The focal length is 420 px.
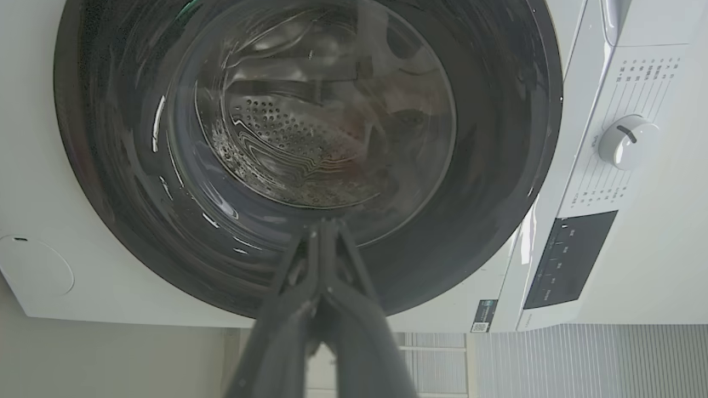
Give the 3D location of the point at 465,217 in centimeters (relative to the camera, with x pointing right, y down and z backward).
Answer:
(12.3, 2.0, -47.3)

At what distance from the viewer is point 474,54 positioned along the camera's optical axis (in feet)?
1.261

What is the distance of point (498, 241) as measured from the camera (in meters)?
0.475

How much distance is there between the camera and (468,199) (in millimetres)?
465

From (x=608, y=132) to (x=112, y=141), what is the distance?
51.6 centimetres

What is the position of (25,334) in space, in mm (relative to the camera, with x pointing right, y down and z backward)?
(-536, 222, -635)

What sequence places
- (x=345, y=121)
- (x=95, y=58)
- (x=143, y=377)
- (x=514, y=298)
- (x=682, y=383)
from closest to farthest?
1. (x=95, y=58)
2. (x=345, y=121)
3. (x=514, y=298)
4. (x=143, y=377)
5. (x=682, y=383)

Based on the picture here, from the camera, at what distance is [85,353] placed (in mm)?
794

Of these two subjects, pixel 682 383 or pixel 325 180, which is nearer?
pixel 325 180

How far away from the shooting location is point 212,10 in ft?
1.242

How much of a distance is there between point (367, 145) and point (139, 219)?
0.898 ft

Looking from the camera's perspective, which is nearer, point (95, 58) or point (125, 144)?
point (95, 58)

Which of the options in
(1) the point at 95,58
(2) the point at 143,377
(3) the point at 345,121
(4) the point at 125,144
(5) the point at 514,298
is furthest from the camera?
(2) the point at 143,377

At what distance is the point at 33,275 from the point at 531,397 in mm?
2228

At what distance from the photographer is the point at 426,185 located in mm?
492

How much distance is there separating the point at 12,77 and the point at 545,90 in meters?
0.524

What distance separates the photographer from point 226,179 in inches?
20.34

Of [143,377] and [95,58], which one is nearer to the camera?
[95,58]

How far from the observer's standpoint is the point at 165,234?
471 millimetres

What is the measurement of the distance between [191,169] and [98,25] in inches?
7.02

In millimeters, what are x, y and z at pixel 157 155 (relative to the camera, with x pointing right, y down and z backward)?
(-215, -48, -444)

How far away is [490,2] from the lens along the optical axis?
35.3 cm

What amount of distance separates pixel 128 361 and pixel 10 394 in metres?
0.372
